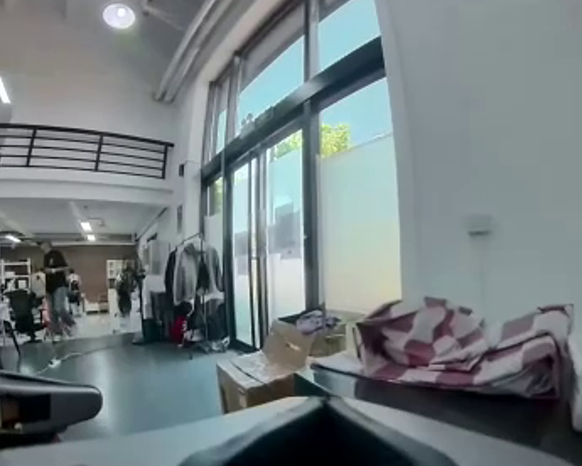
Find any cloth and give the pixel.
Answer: column 461, row 341
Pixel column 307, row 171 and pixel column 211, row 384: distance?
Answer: 206.6 cm
